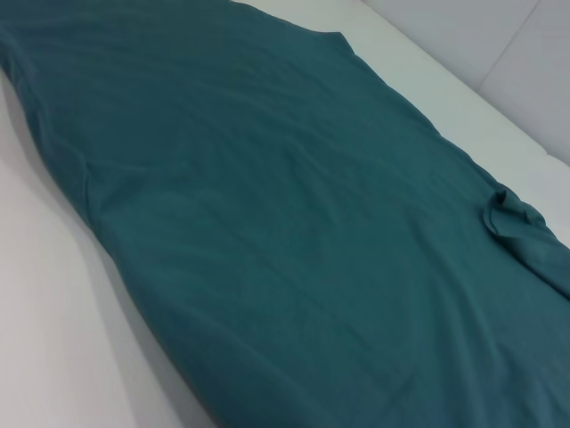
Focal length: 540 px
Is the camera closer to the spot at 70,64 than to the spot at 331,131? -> yep
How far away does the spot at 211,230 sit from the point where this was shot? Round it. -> It's about 33 centimeters away.
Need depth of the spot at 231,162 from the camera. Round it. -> Somewhere near 40 centimeters.
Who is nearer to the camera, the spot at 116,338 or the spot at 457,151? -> The closer one is the spot at 116,338.
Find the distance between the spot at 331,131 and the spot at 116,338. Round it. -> Around 36 centimeters.
